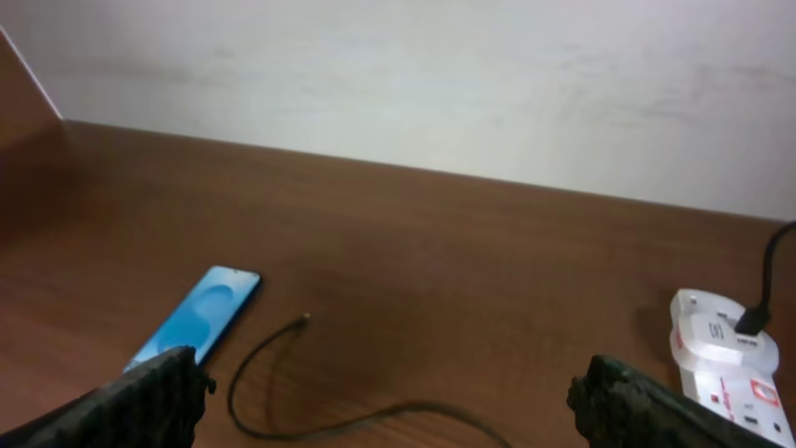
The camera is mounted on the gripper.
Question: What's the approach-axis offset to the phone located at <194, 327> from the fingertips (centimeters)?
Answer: 28.1 cm.

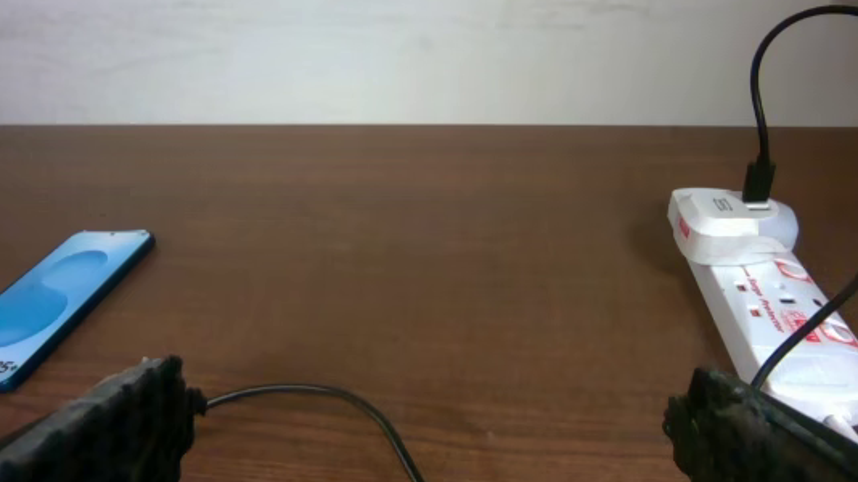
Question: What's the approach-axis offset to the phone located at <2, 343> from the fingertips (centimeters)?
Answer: 18.9 cm.

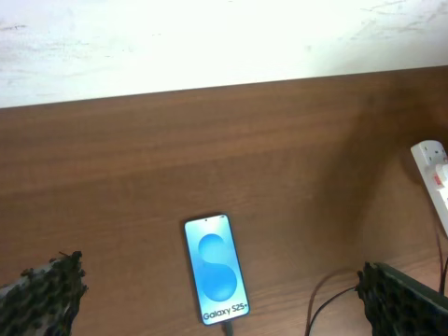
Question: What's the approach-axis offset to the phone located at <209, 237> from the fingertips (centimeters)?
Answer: 32.0 cm.

